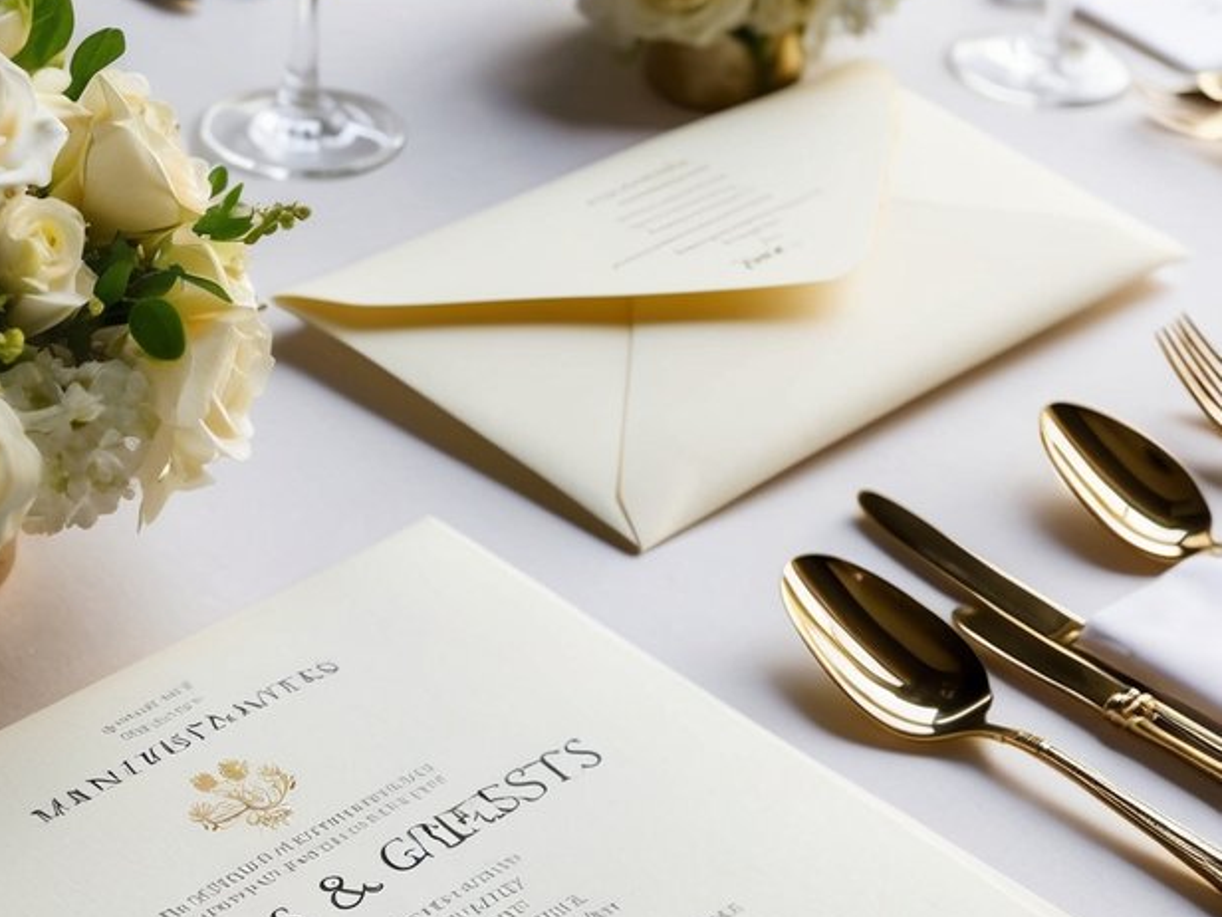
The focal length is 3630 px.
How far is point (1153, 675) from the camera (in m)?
0.836
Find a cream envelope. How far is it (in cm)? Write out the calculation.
Pixel: (731, 290)
Edges: (282, 304), (1151, 225)
Size in pixels = sqrt((1151 - 282)^2 + (304 - 225)^2) = 873 px
True size: about 22.7 cm
Depth = focal length * true size / size in pixels = 3630 * 22.7 / 873 = 94.4 cm
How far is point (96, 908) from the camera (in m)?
0.755
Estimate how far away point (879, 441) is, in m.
0.919
